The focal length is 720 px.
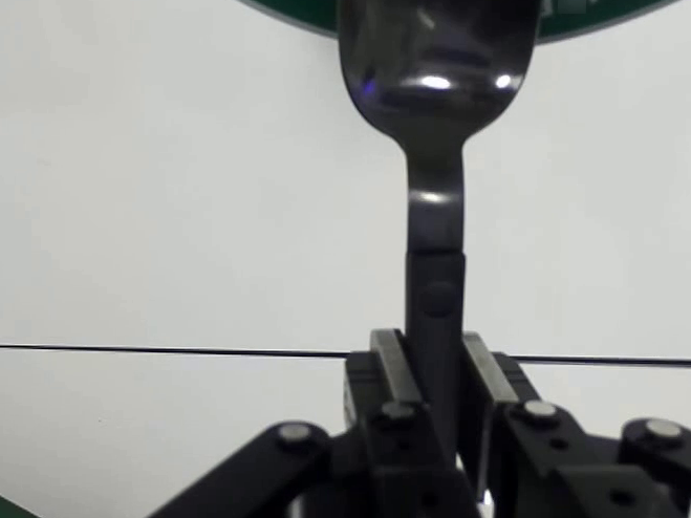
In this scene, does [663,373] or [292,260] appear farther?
[663,373]

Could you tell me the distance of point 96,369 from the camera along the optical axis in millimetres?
465

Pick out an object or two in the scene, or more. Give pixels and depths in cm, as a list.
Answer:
- silver metal spoon (441, 43): 14.1 cm

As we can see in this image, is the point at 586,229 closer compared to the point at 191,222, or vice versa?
the point at 586,229

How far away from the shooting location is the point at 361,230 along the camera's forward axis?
306 millimetres

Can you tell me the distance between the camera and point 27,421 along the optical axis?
572 mm

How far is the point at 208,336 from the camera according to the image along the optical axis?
403mm

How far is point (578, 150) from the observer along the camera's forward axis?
255mm

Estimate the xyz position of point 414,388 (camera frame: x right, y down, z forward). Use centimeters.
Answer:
(1.3, 2.4, 13.4)

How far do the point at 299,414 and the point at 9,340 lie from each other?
0.195m

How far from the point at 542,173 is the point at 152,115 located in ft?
0.473

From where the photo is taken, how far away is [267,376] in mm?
437

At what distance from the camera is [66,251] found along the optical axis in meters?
0.349

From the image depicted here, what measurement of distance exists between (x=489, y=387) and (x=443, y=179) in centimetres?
4.4

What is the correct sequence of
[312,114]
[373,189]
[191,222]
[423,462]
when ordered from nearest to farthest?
[423,462], [312,114], [373,189], [191,222]

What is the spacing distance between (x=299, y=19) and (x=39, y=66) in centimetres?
13.2

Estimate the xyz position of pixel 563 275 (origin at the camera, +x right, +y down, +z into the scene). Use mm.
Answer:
(92, 7, 315)

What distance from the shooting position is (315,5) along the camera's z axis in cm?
16.3
